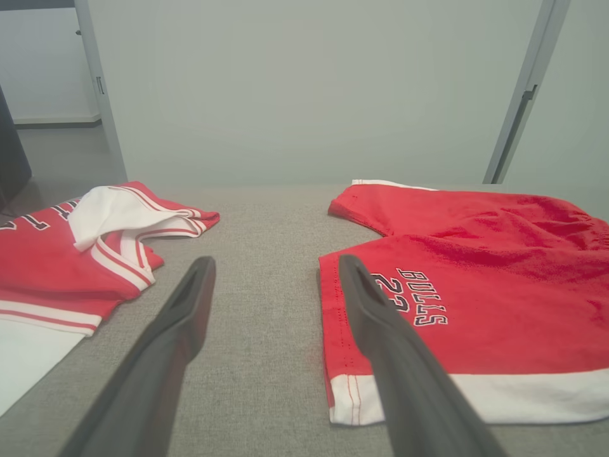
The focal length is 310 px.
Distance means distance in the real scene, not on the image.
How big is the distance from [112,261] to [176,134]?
1.721 ft

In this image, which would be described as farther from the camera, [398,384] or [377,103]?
[377,103]

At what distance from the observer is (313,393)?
210 mm

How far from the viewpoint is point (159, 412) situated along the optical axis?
62 mm

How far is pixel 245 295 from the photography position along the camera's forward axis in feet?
0.90

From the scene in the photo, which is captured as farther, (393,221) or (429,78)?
(429,78)

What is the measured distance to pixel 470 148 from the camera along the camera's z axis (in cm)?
82.7

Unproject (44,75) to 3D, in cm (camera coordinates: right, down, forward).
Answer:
(-181.4, -107.1, 197.3)

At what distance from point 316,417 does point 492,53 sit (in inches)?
33.00

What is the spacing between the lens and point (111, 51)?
59.8 cm

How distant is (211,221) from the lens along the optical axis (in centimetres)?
36.6

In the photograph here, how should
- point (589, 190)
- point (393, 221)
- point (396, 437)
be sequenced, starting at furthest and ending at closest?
point (589, 190)
point (393, 221)
point (396, 437)

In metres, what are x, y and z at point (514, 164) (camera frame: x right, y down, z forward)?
(0.561, -0.173, 0.872)

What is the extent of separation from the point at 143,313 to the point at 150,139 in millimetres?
582

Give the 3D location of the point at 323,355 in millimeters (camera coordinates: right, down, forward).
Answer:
(13, 92, 232)

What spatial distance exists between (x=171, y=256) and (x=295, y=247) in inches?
5.07

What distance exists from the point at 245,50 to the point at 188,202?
40.1cm

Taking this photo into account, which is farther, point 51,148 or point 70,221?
point 51,148

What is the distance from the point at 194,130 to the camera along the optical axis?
0.71 meters

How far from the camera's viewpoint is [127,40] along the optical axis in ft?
1.94

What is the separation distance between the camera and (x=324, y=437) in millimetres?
191

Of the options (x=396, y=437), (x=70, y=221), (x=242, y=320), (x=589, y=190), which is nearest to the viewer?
(x=396, y=437)

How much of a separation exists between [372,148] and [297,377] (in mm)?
671
